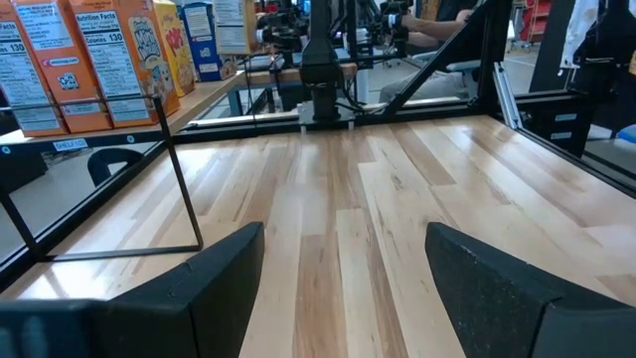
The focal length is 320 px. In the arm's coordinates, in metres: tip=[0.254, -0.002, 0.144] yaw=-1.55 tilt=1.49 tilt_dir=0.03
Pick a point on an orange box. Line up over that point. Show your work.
Orange box: pixel (47, 20)
Spot straight below the gripper: below the image
Gap right in the image ≈ -0.238 m
Gap up in the image ≈ 0.220 m
Image right, in the arm's axes = (cos(yaw), sin(yaw)) = (cos(-1.55), sin(-1.55)) = (0.021, -1.000)
Image up, in the arm's axes = (-sin(yaw), cos(yaw)) = (1.000, 0.021)
Move = gap right * image right + gap up * image up = -0.238 * (0.021, -1.000) + 0.220 * (1.000, 0.021) = (0.215, 0.243) m
New position = tip + move = (0.254, -0.002) + (0.215, 0.243) = (0.469, 0.241) m
Length of the move = sqrt(0.215^2 + 0.243^2) = 0.324 m
Lined up before moving (within 0.02 m)? 0.324 >= 0.02, so no
